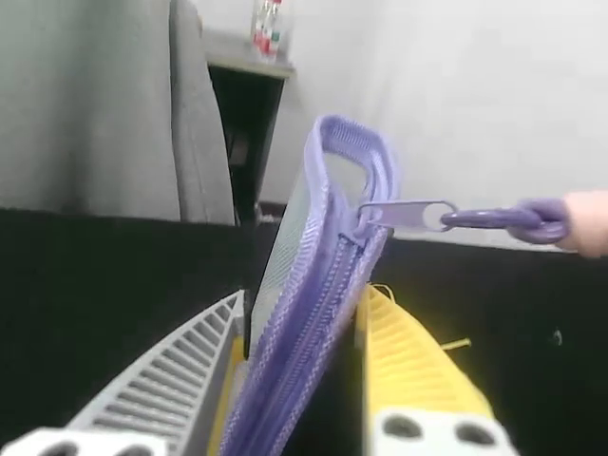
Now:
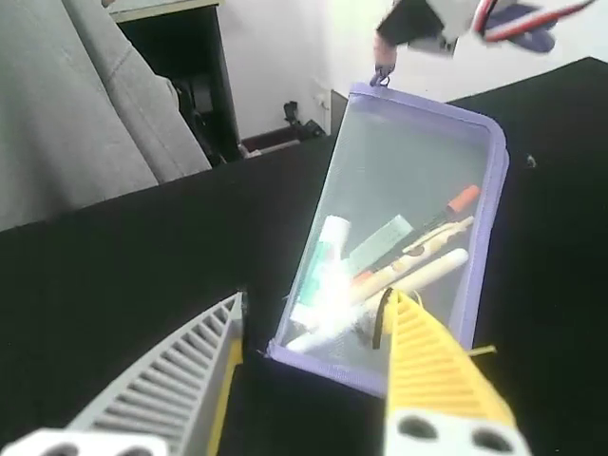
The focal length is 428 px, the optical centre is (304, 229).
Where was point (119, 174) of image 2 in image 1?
[147, 198]
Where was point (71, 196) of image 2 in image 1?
[90, 201]
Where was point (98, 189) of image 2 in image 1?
[121, 204]
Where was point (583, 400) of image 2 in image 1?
out of view
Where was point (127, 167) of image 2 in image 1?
[158, 195]
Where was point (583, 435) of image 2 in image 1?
out of view
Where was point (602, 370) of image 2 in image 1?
out of view
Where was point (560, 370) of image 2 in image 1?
out of view
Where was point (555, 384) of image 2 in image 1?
out of view
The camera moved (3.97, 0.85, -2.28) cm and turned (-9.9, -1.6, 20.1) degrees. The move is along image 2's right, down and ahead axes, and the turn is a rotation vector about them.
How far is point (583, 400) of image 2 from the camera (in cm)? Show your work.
In image 1: out of view, so can't triangulate
Estimated depth ≈ 27.2 cm
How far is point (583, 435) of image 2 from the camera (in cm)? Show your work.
In image 1: out of view, so can't triangulate
Estimated depth ≈ 25.5 cm
